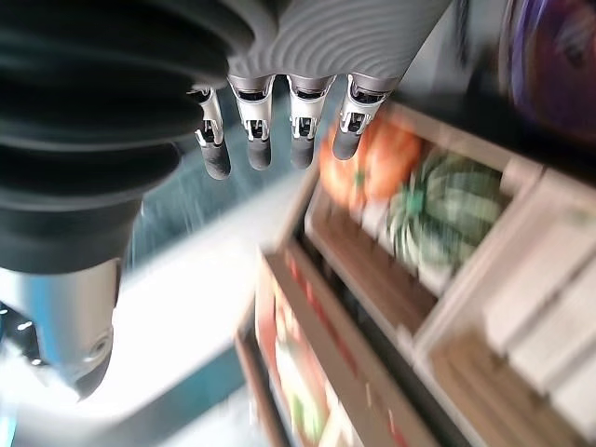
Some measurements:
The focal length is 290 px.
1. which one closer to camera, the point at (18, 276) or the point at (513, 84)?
the point at (18, 276)
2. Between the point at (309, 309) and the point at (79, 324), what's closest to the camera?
the point at (79, 324)
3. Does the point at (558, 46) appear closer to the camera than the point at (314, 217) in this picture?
yes
